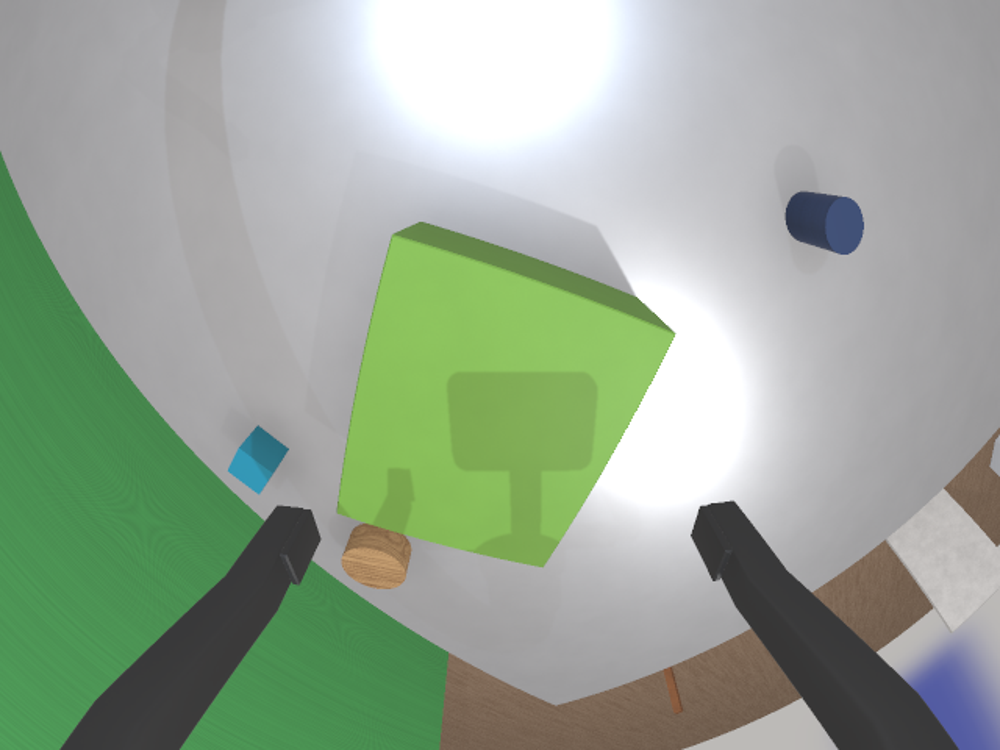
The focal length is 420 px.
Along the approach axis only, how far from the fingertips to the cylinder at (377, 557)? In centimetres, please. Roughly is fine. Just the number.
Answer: 15
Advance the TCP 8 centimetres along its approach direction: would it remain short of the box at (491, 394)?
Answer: yes
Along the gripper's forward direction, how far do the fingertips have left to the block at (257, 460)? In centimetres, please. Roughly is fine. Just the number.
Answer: 15
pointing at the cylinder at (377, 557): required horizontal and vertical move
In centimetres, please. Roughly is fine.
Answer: left 10, down 18
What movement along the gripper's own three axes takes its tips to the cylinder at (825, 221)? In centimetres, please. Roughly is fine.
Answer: right 19, up 9, forward 12
